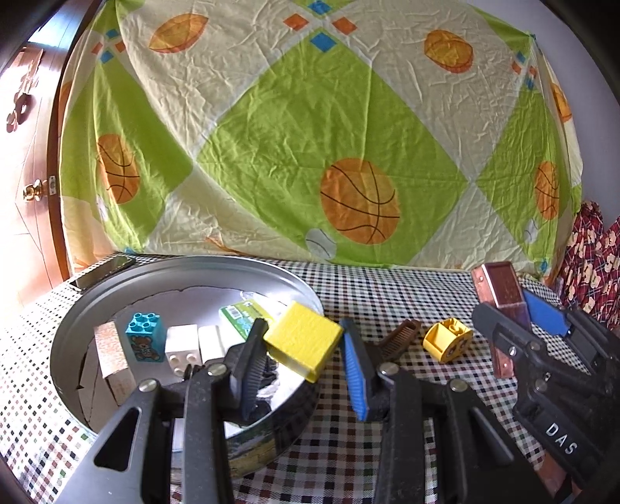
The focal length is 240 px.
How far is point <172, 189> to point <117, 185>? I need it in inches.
roughly 5.5 inches
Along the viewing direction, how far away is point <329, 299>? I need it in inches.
roughly 13.7 inches
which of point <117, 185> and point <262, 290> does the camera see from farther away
point <117, 185>
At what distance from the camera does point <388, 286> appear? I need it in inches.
roughly 15.6 inches
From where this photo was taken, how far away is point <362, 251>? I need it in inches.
roughly 18.0 inches
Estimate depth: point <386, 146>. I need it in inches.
roughly 14.1 inches
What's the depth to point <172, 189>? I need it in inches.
roughly 15.9 inches
